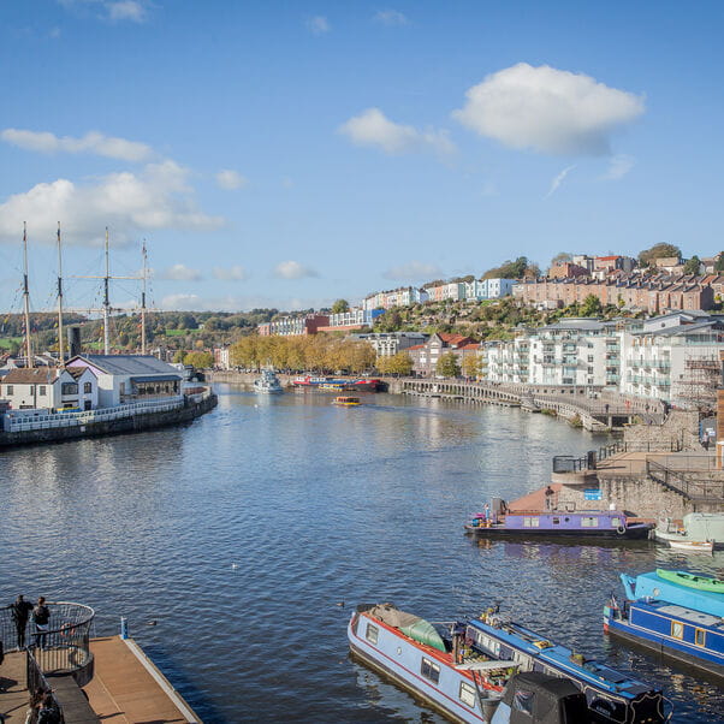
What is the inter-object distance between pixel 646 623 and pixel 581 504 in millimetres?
13823

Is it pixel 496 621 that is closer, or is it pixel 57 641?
pixel 57 641

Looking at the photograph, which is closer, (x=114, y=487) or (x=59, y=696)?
(x=59, y=696)

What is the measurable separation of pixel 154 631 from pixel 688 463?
28409 mm

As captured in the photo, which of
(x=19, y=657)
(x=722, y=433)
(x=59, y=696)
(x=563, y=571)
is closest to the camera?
(x=59, y=696)

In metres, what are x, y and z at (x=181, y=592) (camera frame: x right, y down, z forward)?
(-6.84, 8.70, 28.78)

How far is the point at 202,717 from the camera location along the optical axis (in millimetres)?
19969

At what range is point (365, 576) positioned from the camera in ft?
100

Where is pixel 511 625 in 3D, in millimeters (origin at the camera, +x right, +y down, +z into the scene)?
(4381, 7723, 22281)

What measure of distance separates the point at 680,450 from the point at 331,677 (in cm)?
3303

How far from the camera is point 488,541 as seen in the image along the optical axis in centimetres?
3547

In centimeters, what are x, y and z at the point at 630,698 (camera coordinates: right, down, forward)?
(639, 799, 1809)

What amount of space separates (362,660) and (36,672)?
11234 mm

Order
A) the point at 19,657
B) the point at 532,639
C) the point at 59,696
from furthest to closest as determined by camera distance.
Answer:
the point at 532,639
the point at 19,657
the point at 59,696

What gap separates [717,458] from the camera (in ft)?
132

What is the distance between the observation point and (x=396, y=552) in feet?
111

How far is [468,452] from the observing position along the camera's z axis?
6444 cm

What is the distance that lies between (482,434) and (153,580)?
51.7m

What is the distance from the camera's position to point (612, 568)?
31.3 metres

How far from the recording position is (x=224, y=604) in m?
27.7

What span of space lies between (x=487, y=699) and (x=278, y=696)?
602 centimetres

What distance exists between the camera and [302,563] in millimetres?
32375

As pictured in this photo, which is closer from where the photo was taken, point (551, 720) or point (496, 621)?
point (551, 720)
